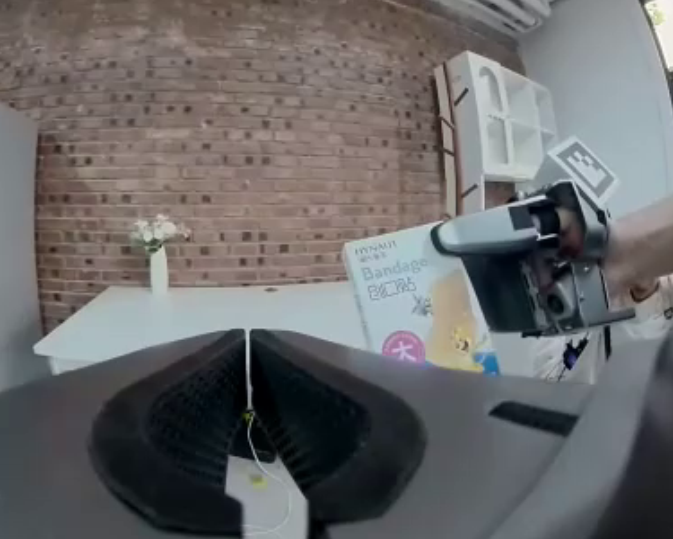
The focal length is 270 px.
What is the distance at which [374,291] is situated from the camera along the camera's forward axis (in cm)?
20.2

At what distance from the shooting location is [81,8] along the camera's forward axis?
52.5cm

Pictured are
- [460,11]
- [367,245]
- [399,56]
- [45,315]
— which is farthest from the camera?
[460,11]

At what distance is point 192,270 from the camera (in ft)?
3.661

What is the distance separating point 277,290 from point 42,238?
1.140 metres

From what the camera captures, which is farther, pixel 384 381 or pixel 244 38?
pixel 244 38

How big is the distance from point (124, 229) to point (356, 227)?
112.6 cm

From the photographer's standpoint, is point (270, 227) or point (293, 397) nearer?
point (293, 397)

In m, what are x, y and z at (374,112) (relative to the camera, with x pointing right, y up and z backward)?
(0.246, 0.825, -1.351)

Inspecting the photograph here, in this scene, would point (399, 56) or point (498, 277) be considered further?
point (399, 56)

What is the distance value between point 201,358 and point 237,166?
118.8 cm

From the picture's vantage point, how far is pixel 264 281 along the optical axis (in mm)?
1278

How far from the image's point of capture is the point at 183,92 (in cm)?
90.3

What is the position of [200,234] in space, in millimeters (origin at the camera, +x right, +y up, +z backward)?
(-594, 138, -1093)

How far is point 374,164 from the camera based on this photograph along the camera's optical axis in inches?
55.42

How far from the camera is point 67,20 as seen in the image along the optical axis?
1.679 feet

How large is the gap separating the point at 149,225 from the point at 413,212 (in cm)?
136.4

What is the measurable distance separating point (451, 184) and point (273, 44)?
125.8 cm

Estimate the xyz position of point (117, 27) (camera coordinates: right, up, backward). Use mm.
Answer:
(-966, 1116, -660)

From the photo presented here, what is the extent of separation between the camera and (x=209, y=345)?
3.73 inches

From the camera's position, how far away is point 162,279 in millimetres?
980

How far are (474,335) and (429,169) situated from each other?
5.186 feet

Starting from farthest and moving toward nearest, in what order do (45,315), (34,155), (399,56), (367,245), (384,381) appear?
1. (399,56)
2. (45,315)
3. (34,155)
4. (367,245)
5. (384,381)
